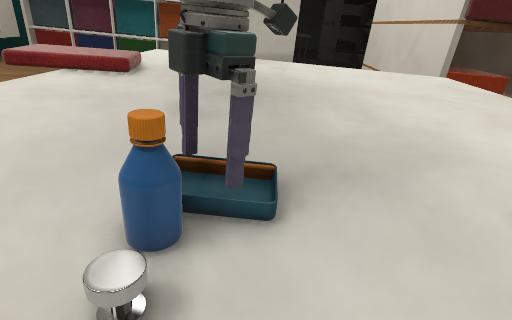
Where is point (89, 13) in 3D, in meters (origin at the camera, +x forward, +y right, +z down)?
(3.882, -2.197, -1.933)

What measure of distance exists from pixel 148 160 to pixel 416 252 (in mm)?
270

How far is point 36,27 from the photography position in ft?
12.875

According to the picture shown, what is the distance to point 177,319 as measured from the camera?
208 mm

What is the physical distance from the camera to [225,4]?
243mm

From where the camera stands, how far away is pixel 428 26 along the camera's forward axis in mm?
2351

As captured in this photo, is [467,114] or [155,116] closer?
[155,116]

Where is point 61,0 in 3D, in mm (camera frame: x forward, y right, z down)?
(3834, -2535, -2079)

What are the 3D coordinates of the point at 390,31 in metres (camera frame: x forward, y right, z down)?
(3.100, 1.417, -1.354)

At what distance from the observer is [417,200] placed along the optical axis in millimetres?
390

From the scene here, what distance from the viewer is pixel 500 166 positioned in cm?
52.7

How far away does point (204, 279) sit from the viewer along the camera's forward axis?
0.241m

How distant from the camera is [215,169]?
39.5cm

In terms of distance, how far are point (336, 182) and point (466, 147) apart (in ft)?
1.236

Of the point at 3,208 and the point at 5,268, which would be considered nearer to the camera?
the point at 5,268

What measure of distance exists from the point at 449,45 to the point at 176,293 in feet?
8.111

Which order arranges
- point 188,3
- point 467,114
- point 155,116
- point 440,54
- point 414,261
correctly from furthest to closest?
point 440,54 > point 467,114 > point 414,261 > point 188,3 > point 155,116

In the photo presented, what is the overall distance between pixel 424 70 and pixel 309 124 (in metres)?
2.179

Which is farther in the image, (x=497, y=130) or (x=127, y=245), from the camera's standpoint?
(x=497, y=130)

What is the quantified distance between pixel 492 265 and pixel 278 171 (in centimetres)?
25.9

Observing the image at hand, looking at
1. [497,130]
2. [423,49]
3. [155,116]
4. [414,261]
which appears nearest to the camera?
[155,116]

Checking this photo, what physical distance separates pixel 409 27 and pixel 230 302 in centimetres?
312.3

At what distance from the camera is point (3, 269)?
233 mm
